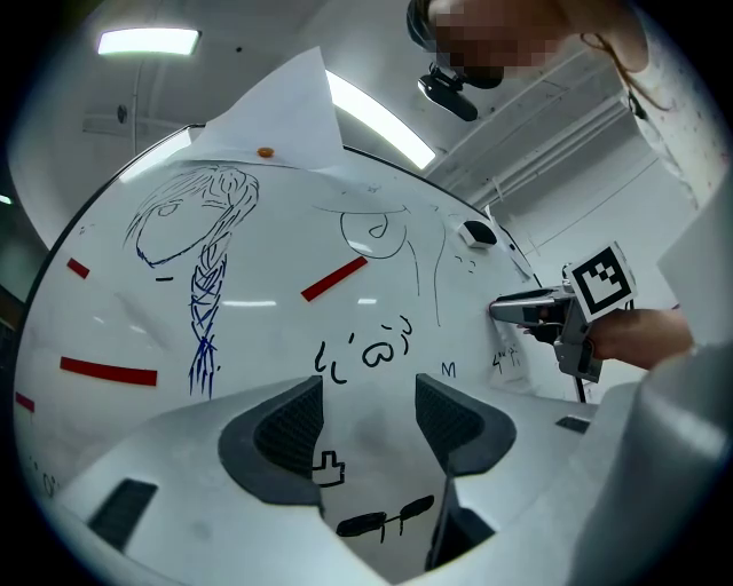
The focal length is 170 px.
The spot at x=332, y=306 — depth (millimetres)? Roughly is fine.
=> 143 millimetres
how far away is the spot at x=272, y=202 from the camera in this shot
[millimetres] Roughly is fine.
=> 174 millimetres
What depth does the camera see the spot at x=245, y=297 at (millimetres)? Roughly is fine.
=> 116 millimetres
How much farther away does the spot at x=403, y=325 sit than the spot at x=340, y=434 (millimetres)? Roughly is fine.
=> 66 millimetres
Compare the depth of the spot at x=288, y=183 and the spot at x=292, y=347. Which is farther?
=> the spot at x=288, y=183
